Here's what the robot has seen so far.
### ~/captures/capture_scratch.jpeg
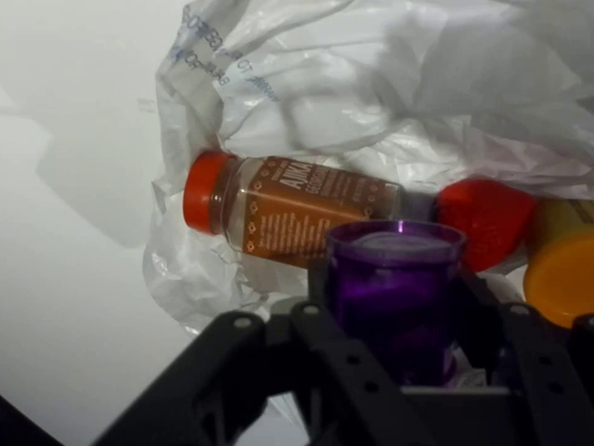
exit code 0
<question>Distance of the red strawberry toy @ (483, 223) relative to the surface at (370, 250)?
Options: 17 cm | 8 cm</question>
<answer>8 cm</answer>
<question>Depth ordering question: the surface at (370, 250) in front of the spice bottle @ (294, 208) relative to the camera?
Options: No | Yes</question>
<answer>Yes</answer>
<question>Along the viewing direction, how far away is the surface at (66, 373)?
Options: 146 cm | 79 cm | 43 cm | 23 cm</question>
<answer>43 cm</answer>
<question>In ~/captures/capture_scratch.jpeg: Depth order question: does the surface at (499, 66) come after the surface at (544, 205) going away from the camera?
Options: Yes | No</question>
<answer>No</answer>
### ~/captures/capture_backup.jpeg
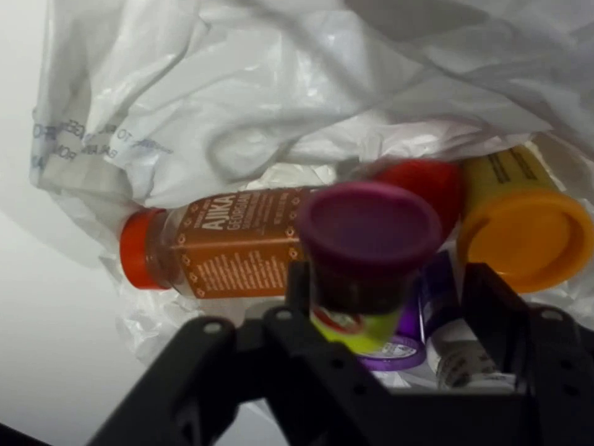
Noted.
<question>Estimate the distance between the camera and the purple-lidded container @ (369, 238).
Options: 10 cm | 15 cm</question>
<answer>15 cm</answer>
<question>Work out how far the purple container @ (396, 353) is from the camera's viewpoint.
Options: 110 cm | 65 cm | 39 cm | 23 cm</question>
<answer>23 cm</answer>
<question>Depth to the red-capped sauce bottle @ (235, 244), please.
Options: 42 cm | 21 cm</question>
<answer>21 cm</answer>
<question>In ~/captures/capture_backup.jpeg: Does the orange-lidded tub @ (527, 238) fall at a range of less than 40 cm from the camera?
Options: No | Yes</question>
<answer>Yes</answer>
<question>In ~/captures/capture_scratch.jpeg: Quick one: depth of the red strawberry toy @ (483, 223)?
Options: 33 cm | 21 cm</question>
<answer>21 cm</answer>
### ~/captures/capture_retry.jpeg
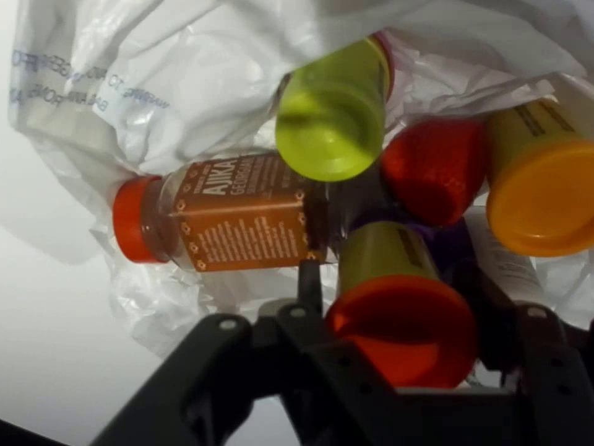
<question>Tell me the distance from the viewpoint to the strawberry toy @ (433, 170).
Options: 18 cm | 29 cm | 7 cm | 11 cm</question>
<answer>18 cm</answer>
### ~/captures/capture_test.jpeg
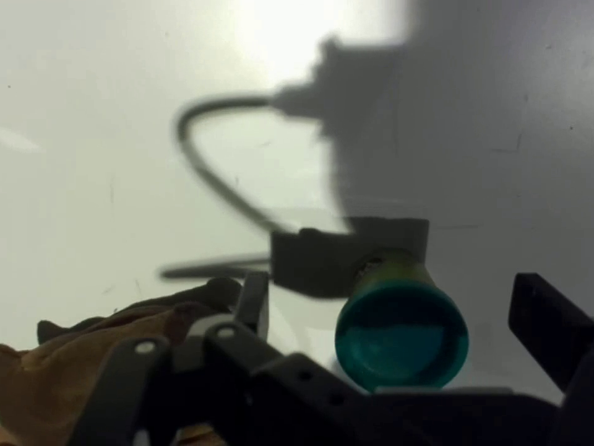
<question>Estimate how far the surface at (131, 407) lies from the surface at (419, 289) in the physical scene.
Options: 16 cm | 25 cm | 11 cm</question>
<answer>11 cm</answer>
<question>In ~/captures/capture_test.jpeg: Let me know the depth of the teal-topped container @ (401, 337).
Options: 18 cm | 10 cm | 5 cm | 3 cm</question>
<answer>18 cm</answer>
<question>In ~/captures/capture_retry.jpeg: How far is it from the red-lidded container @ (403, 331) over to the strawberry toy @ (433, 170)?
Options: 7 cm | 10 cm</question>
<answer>7 cm</answer>
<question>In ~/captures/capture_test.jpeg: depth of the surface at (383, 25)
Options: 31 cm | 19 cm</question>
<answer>19 cm</answer>
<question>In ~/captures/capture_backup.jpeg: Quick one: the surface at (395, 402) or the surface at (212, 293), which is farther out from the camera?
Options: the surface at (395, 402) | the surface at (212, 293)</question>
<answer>the surface at (212, 293)</answer>
